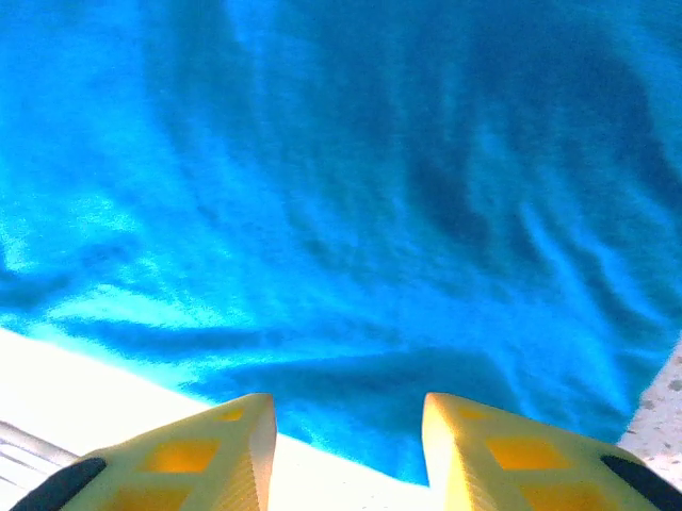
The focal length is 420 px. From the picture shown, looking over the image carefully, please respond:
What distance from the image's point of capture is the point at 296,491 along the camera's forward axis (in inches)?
7.80

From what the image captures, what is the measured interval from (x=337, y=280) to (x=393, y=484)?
3.90 inches

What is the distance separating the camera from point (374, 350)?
0.14m

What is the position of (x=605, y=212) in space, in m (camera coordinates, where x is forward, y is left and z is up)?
(0.110, -0.070, 0.013)

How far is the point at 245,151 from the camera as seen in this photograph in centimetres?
12.5

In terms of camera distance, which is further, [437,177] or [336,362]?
[336,362]

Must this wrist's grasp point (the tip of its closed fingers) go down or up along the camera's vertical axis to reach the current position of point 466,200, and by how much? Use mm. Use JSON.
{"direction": "up", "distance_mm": 51}

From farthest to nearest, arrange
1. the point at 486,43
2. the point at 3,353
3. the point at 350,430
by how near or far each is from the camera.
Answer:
the point at 3,353, the point at 350,430, the point at 486,43

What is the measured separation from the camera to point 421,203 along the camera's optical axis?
119 millimetres

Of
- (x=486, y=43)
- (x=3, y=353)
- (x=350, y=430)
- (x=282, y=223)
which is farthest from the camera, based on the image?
(x=3, y=353)

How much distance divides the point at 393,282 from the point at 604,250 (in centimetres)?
5.9

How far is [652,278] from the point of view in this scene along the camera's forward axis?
111mm

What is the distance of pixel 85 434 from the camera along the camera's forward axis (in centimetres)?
24.8

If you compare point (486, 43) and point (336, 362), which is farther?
point (336, 362)

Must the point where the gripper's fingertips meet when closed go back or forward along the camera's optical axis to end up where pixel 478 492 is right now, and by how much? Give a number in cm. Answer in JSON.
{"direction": "back", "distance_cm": 3.5}

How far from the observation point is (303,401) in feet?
0.52

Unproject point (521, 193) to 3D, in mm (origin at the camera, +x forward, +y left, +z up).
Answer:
(113, -49, 18)

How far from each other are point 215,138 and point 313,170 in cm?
3.2

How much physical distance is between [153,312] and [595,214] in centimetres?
15.0

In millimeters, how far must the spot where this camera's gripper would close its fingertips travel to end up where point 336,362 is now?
56

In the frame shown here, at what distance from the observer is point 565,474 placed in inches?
2.32

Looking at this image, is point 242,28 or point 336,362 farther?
point 336,362

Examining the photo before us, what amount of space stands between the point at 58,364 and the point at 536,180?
25.5 cm

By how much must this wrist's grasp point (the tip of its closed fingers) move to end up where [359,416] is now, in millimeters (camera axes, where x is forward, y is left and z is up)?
(62, -5, -24)

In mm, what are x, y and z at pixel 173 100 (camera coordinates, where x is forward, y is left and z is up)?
(124, 51, 48)

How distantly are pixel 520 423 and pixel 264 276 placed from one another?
91mm

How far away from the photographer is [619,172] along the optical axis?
0.10 m
